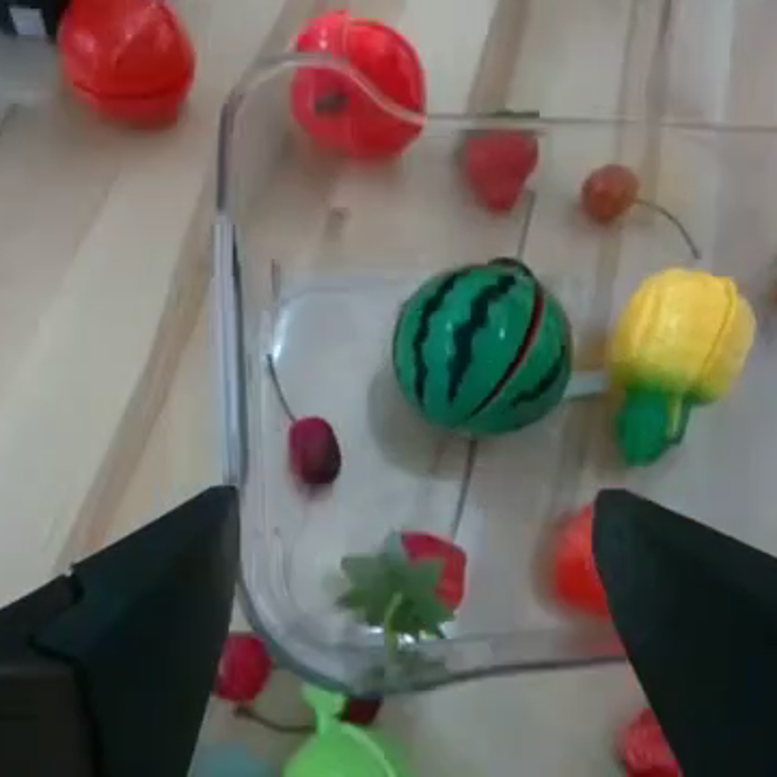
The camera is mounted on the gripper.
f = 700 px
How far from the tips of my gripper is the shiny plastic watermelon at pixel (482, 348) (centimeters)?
roughly 12.3 centimetres
